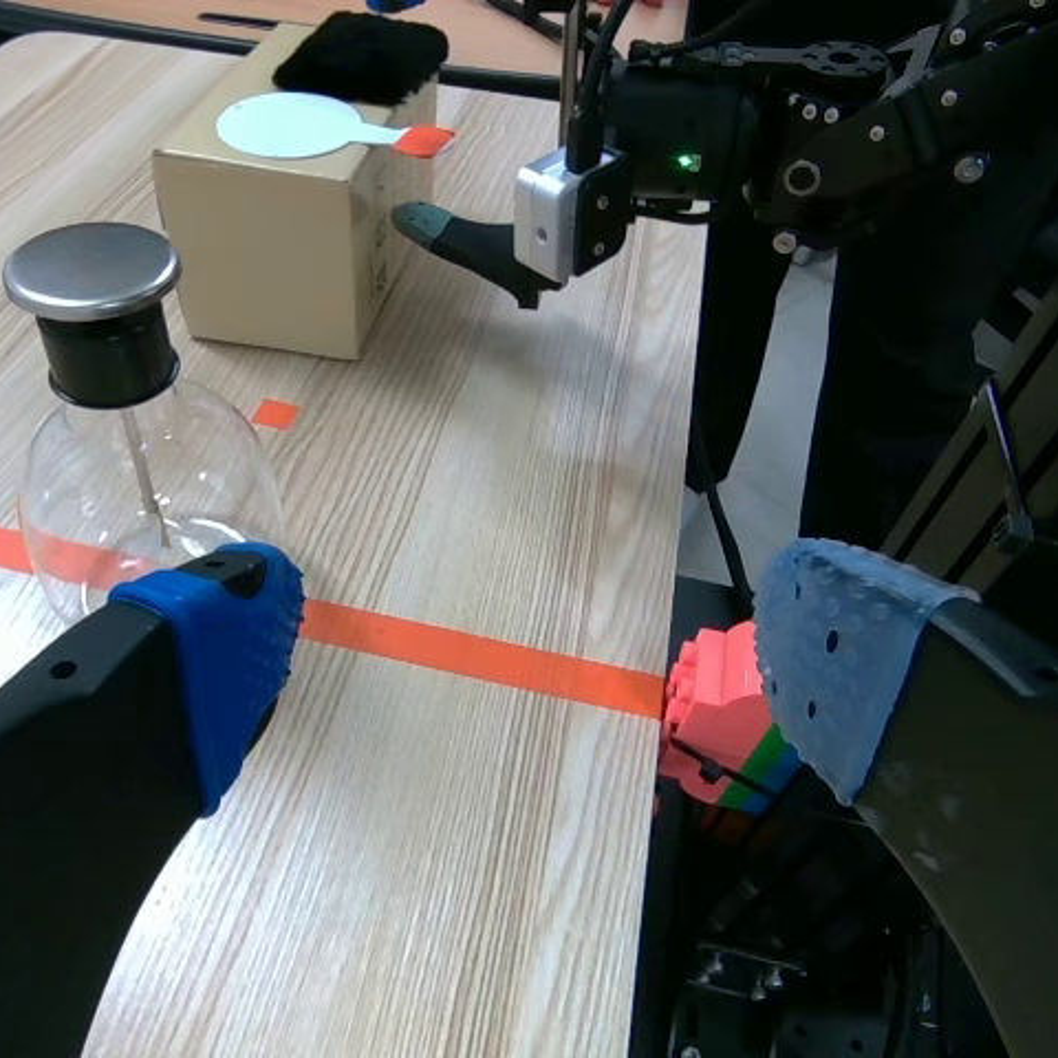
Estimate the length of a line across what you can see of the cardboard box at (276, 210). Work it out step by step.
Physical span ≈ 13.1 cm
Edges: (190, 114), (374, 318)
Apparent span = √((374 − 190)² + (318 − 114)²) = 275 px
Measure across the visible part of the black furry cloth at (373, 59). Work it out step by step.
Physical span ≈ 7.4 cm
Edges: (299, 47), (438, 71)
Apparent span = √((438 − 299)² + (71 − 47)²) = 141 px
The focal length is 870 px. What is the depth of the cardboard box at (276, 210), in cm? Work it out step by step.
Depth = focal length × physical span / apparent span = 870 × 13.1 / 275 = 41.4 cm
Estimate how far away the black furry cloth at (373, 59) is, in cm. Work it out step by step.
Depth = focal length × physical span / apparent span = 870 × 7.4 / 141 = 45.7 cm
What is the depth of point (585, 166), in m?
0.332
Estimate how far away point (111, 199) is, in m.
0.560
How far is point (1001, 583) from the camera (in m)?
0.204
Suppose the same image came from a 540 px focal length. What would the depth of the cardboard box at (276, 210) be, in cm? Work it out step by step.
Depth = focal length × physical span / apparent span = 540 × 13.1 / 275 = 25.7 cm
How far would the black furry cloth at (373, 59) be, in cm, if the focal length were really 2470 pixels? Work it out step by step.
Depth = focal length × physical span / apparent span = 2470 × 7.4 / 141 = 129.6 cm
